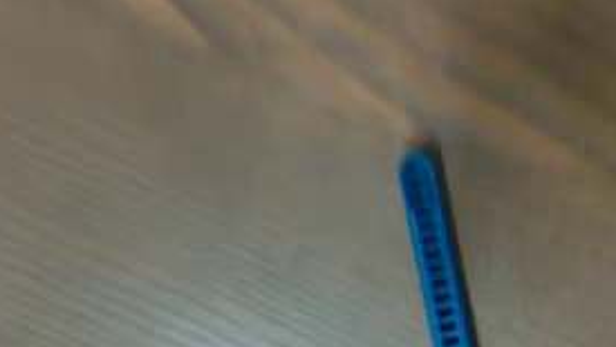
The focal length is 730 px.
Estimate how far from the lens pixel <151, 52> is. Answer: About 243 mm
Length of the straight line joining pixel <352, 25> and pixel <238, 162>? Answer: About 55 mm
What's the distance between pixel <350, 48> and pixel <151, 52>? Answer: About 62 mm
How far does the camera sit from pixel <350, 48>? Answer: About 231 mm
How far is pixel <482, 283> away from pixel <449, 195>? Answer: About 29 mm
